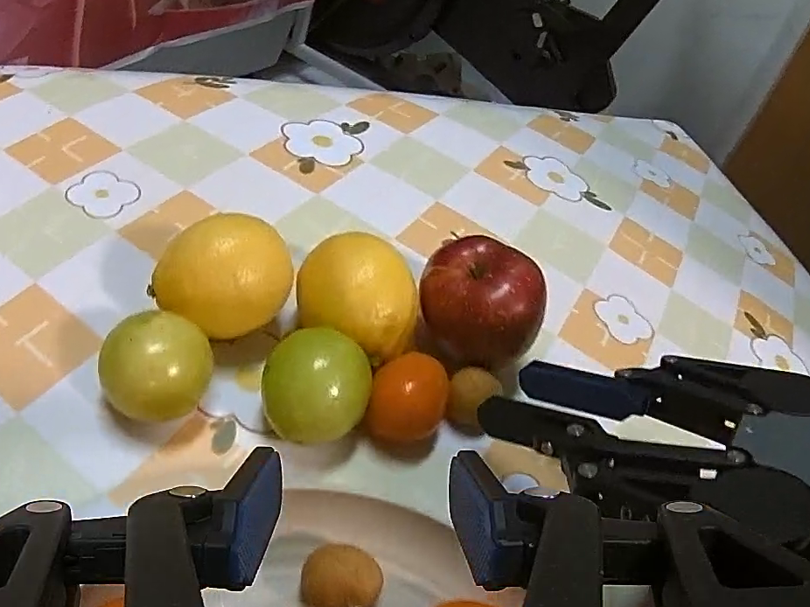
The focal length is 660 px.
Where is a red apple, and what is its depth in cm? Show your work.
Location: (483, 298)
Opposite edges: (482, 235), (482, 369)
Size in pixels = 369 − 235 = 134 px
Real size ≈ 6.4 cm
Depth = focal length × real size / size in pixels = 660 × 6.4 / 134 = 31.5 cm
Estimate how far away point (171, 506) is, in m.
0.10
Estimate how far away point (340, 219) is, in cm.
38.4
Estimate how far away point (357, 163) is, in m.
0.43
